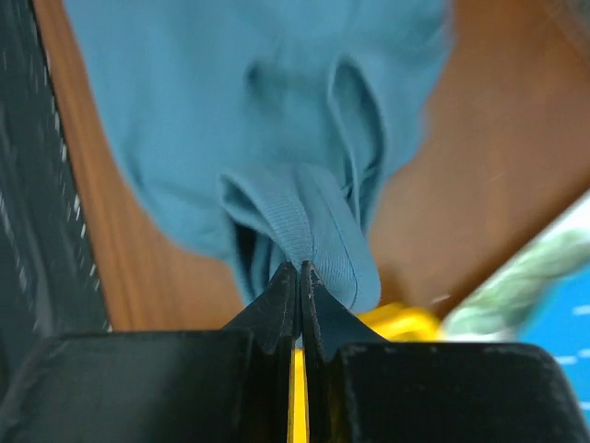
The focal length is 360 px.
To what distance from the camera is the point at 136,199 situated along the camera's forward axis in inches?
11.42

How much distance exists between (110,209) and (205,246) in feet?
0.28

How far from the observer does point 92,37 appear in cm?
26.5

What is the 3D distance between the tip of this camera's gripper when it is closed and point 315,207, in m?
0.03

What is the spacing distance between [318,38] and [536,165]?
0.18 meters

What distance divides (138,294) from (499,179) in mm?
303

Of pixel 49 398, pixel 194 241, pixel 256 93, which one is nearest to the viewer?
pixel 49 398

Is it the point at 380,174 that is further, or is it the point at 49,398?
the point at 380,174

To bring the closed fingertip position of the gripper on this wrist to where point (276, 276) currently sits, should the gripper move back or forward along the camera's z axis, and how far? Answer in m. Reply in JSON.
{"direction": "back", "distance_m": 0.022}

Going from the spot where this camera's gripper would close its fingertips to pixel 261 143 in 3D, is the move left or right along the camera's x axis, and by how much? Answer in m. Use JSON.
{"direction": "left", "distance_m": 0.028}

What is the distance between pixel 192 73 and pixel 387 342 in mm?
263

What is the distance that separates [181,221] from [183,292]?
0.205ft

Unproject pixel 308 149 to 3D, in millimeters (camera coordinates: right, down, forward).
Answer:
(4, -53, 251)

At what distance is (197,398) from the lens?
0.100ft

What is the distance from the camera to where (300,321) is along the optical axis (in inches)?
3.75

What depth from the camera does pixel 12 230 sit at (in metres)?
0.30

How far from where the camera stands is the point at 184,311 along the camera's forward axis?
1.003ft

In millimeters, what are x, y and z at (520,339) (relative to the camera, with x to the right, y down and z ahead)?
(169, 87, 278)

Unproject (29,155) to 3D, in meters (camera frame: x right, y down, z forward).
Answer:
(-0.218, -0.057, 0.286)

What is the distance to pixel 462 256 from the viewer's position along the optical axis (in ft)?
0.92

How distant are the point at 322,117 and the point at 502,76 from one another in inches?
5.28

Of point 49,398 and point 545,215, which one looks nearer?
point 49,398

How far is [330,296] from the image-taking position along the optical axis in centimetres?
10.5

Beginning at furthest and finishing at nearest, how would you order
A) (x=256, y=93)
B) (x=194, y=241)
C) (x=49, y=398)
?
(x=194, y=241) > (x=256, y=93) > (x=49, y=398)

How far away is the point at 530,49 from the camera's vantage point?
9.90 inches

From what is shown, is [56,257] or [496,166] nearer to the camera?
[496,166]

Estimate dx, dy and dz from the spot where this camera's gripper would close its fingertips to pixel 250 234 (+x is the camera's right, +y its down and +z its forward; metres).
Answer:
(-0.023, -0.014, 0.024)
